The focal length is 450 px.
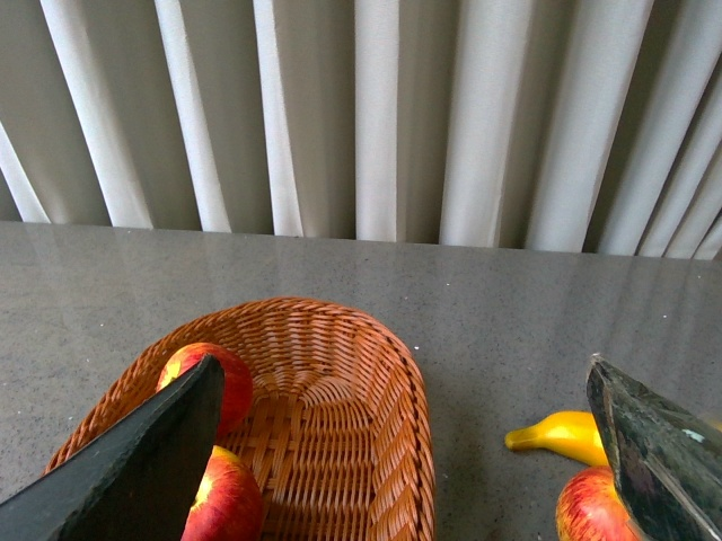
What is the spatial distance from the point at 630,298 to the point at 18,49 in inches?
34.67

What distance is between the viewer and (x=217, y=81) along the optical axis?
604 mm

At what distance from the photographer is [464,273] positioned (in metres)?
0.624

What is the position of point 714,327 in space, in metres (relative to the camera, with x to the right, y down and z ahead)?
(0.413, 0.058, 0.520)

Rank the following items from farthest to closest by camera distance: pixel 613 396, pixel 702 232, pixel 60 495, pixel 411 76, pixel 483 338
pixel 702 232 > pixel 411 76 > pixel 483 338 > pixel 613 396 > pixel 60 495

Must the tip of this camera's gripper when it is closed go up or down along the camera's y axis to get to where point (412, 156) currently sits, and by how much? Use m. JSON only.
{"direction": "up", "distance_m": 0.195}

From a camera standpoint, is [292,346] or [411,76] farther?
[411,76]

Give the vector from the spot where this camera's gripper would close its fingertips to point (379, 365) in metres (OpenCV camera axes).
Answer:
(0.007, 0.053, 0.279)

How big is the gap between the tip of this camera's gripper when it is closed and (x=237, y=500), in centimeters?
19.2

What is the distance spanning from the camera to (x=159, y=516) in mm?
75

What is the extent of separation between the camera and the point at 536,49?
551 millimetres

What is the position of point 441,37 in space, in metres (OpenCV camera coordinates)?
(0.104, -0.310, 0.577)

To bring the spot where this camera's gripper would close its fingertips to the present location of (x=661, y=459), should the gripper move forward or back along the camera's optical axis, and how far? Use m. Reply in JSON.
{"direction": "back", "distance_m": 0.025}

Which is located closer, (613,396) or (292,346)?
(613,396)

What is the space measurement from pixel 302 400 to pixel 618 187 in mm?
542

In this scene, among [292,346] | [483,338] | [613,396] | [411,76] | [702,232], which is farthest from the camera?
[702,232]

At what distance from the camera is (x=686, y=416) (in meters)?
0.079

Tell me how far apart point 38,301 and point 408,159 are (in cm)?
52.3

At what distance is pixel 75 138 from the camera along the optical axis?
0.696m

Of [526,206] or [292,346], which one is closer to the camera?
[292,346]

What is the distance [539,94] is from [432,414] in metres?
0.447

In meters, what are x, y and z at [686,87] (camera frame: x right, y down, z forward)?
(0.389, -0.228, 0.533)

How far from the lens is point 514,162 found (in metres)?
0.631

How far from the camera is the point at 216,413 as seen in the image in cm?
9.6

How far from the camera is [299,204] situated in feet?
2.207

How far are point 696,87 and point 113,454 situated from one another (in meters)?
0.681

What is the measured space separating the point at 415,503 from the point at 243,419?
0.159 meters
